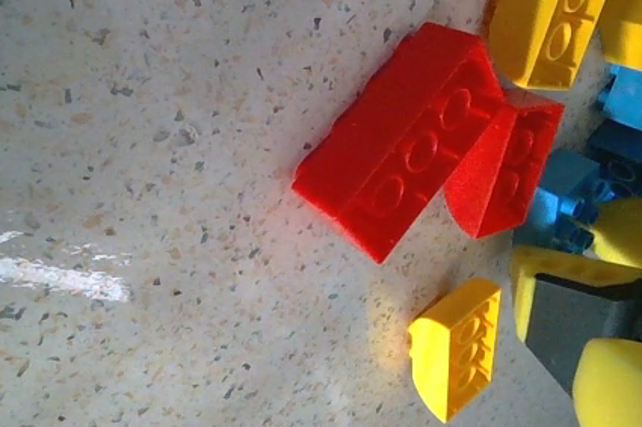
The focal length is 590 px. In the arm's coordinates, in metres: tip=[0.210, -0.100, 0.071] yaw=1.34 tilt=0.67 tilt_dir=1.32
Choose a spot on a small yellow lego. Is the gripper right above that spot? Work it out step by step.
Small yellow lego: at (453, 350)
Where the gripper would land: (115, 197)
Offset right in the picture ≈ 0.116 m
Offset up in the picture ≈ -0.105 m
Picture right, in the arm's axes = (cos(yaw), sin(yaw)) = (cos(1.34), sin(1.34)) = (0.229, 0.973)
Picture up, in the arm's axes = (-sin(yaw), cos(yaw)) = (-0.973, 0.229)
Move = offset right * picture right + offset up * picture up = 0.116 * (0.229, 0.973) + (-0.105) * (-0.973, 0.229) = (0.129, 0.089) m
New position = tip + move = (0.210, -0.100) + (0.129, 0.089) = (0.339, -0.011) m
Distance to move = sqrt(0.129^2 + 0.089^2) = 0.157 m
Lined up (within 0.02 m)? 0.157 >= 0.02, so no
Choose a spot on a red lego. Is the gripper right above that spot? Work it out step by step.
Red lego: at (410, 144)
Where the gripper would land: (115, 197)
Offset right in the picture ≈ 0.076 m
Offset up in the picture ≈ -0.001 m
Picture right, in the arm's axes = (cos(yaw), sin(yaw)) = (cos(1.34), sin(1.34)) = (0.229, 0.973)
Picture up, in the arm's axes = (-sin(yaw), cos(yaw)) = (-0.973, 0.229)
Move = offset right * picture right + offset up * picture up = 0.076 * (0.229, 0.973) + (-0.001) * (-0.973, 0.229) = (0.018, 0.074) m
New position = tip + move = (0.210, -0.100) + (0.018, 0.074) = (0.228, -0.026) m
Distance to move = sqrt(0.018^2 + 0.074^2) = 0.076 m
Lined up (within 0.02 m)? 0.076 >= 0.02, so no
